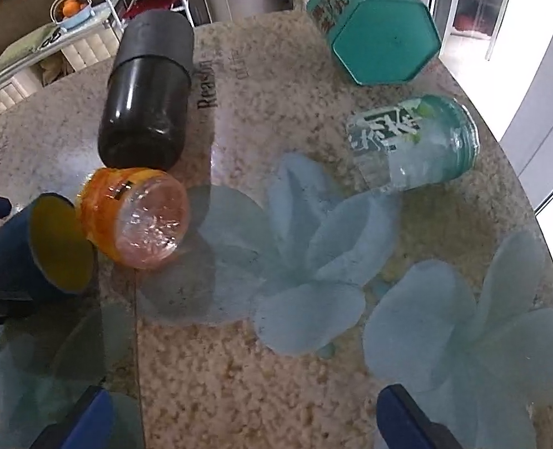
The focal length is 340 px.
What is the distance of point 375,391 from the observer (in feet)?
0.59

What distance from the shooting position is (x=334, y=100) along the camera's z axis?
298 mm

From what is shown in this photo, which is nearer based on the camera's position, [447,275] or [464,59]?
[447,275]

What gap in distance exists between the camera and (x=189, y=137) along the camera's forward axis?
0.951 ft

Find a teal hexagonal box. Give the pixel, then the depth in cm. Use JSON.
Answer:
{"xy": [377, 26], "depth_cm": 24.9}

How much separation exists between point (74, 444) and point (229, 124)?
27.0 centimetres

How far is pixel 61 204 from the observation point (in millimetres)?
210

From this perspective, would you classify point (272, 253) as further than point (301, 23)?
No

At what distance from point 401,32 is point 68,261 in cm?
32.3

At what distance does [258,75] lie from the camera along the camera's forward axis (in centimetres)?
32.5

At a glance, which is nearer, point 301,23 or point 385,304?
point 385,304

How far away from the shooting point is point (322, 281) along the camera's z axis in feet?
0.71

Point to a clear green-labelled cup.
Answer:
[416,143]

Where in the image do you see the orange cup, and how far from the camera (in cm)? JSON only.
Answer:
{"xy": [138, 221], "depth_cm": 19.0}

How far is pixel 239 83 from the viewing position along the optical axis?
321 millimetres

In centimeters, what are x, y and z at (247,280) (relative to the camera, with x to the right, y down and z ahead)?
(-1.9, 3.7, 22.2)

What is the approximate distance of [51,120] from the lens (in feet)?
1.13

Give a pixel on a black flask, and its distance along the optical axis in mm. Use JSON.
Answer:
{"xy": [147, 93], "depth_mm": 233}

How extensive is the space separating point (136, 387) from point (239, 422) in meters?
0.07

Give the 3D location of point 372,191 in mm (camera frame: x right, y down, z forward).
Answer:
(71, -27, 248)

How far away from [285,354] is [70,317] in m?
0.16
